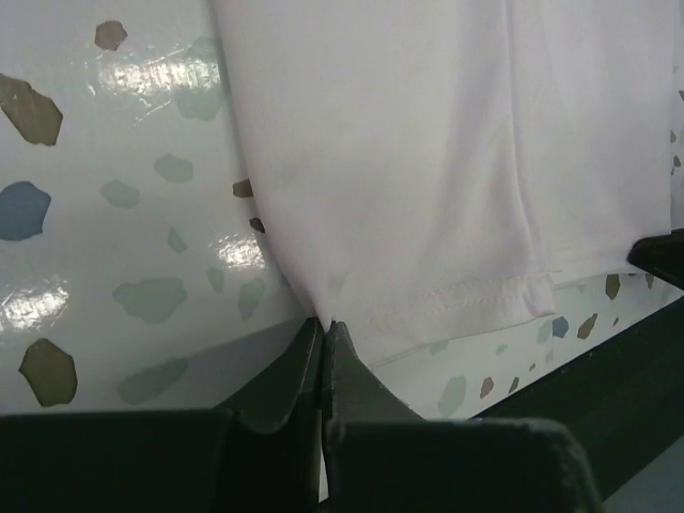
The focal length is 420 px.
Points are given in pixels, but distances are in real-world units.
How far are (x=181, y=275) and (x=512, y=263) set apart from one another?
13.6 cm

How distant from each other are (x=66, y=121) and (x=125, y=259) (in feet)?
0.128

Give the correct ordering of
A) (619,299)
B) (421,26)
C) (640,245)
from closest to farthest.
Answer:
(421,26) → (640,245) → (619,299)

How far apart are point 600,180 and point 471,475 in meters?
0.228

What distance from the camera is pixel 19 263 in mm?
108

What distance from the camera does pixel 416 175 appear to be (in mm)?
158

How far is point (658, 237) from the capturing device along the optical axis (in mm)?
219

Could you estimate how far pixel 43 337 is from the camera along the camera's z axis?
0.113 m

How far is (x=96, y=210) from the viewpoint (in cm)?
11.4

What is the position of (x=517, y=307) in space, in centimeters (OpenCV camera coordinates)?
(7.5, 2.1, 18.5)

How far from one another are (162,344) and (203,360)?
14 millimetres

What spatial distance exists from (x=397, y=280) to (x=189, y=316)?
2.97 inches

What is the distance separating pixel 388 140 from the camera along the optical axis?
0.152 m

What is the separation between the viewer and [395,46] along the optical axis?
0.148m

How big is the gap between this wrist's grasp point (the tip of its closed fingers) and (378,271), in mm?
29

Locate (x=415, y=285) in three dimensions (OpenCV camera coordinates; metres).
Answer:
(0.026, 0.010, 0.165)

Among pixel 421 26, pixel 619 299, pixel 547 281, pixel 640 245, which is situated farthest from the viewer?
pixel 619 299

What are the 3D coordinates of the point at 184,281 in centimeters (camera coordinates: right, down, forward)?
(-5.1, 0.7, 12.8)

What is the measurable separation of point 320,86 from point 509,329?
146mm

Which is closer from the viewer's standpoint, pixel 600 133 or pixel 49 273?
pixel 49 273

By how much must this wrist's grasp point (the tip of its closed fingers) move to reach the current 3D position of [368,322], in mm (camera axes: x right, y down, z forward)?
(15, -1, 10)

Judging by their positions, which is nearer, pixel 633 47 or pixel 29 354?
pixel 29 354

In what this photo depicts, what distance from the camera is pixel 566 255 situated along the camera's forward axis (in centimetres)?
21.2

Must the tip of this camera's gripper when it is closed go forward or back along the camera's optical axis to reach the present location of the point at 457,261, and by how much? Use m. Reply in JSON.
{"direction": "forward", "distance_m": 0.024}

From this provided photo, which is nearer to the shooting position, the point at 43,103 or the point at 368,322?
the point at 43,103

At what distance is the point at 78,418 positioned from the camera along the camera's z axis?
0.033 metres

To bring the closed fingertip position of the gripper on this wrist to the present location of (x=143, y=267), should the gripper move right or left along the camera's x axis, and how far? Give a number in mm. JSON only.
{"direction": "left", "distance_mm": 52}
